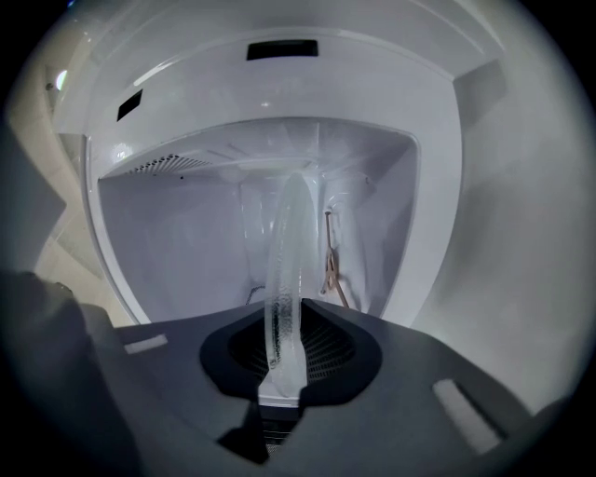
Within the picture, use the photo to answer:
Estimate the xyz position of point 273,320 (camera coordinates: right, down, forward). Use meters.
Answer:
(-0.017, 0.058, 0.087)

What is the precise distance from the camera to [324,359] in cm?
7.2

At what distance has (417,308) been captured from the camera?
7.1cm

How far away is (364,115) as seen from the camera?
0.040m

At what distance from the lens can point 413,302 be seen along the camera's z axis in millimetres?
70

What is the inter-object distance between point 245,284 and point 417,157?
386 millimetres

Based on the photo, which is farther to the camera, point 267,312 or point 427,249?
point 267,312

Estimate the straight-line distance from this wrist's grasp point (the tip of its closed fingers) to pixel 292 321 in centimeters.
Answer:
1.9

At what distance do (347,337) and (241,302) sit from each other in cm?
31.5

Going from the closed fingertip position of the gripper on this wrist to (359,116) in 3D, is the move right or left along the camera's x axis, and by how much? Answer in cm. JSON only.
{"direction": "right", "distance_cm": 2.9}

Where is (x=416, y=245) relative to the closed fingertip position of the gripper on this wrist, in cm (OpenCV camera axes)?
(6.5, -4.8, -4.8)

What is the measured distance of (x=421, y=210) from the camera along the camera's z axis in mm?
52

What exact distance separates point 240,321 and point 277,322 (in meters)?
0.029

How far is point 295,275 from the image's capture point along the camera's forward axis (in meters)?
0.096

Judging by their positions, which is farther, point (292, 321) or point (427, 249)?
point (292, 321)

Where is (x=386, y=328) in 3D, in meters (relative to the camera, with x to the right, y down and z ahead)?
(0.050, 0.053, 0.064)

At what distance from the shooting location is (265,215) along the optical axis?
33.3cm

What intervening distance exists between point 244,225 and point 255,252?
0.248ft

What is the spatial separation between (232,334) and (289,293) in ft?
0.148

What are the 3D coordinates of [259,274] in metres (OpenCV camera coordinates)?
(-0.108, 0.106, 0.368)

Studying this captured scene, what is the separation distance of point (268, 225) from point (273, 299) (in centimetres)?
26.4

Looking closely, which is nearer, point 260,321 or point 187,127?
point 187,127

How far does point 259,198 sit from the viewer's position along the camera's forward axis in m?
0.320

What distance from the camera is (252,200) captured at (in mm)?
321
